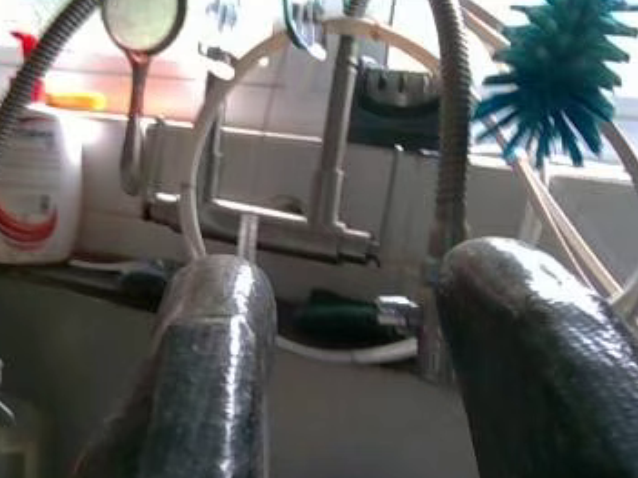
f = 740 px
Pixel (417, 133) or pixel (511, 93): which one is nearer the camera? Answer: Pixel (511, 93)
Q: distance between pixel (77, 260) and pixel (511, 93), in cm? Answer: 41.9 cm
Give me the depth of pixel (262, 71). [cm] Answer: 54.6 cm
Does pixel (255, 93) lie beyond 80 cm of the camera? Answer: No
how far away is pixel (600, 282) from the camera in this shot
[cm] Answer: 40.6 cm
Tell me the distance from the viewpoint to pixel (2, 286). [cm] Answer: 58.8 cm
